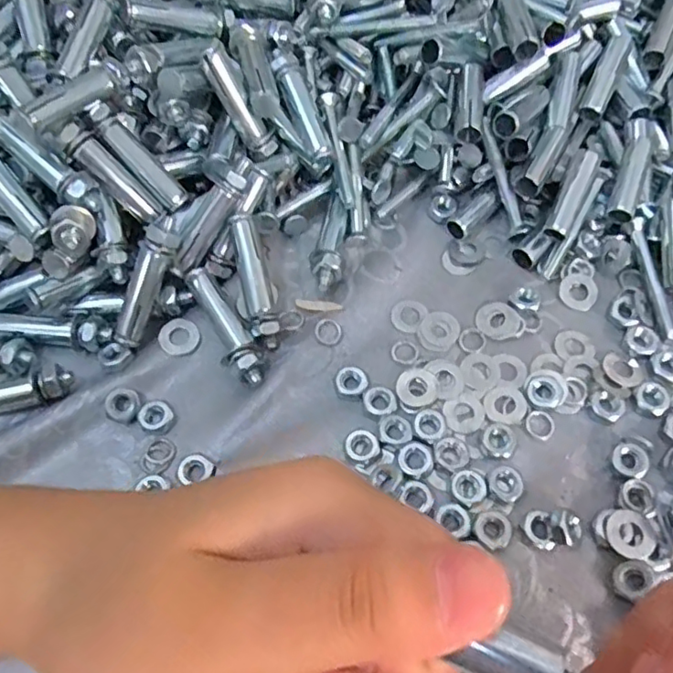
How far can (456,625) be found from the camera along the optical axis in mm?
109

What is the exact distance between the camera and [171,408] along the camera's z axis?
0.244m

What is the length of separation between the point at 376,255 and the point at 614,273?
0.347 ft

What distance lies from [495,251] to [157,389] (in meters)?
0.161

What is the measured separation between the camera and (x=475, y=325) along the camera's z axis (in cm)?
26.0

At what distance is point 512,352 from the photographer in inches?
9.99

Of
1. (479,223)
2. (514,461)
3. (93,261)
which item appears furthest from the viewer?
(479,223)

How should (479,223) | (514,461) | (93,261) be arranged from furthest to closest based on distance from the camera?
(479,223), (93,261), (514,461)

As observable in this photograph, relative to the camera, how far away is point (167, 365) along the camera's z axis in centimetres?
25.2

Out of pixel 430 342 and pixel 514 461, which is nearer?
pixel 514 461

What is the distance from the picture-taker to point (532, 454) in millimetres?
233

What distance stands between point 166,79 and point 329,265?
102mm

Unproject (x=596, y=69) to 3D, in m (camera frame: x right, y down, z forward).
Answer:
(0.123, -0.127, 0.288)

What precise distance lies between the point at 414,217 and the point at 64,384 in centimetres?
17.0

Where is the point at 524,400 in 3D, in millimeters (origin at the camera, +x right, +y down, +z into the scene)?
(75, 26, 242)

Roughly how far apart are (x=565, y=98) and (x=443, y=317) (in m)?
0.120

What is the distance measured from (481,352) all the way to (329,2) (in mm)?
178

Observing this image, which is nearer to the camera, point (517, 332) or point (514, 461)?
point (514, 461)

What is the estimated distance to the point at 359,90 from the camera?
0.983 feet

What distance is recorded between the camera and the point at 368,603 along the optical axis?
4.24 inches

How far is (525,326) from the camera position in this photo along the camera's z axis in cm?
25.8

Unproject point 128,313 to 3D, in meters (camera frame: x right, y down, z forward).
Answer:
(-0.085, -0.009, 0.247)

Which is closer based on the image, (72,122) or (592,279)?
(72,122)
